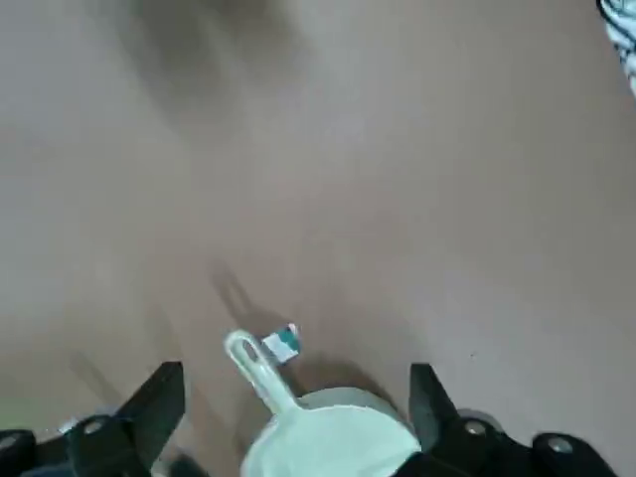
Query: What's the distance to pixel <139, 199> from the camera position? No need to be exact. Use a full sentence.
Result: The camera sees pixel <139, 199> at a depth of 49 centimetres.
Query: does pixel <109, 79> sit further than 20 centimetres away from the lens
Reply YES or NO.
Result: YES
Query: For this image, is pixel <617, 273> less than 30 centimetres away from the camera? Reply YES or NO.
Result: NO
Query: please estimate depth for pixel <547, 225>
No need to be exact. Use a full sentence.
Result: Pixel <547, 225> has a depth from the camera of 47 centimetres.
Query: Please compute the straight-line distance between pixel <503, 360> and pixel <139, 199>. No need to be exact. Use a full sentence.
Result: Taking depth into account, pixel <503, 360> and pixel <139, 199> are 51 centimetres apart.
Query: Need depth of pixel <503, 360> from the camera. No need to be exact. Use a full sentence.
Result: The estimated depth of pixel <503, 360> from the camera is 49 centimetres.
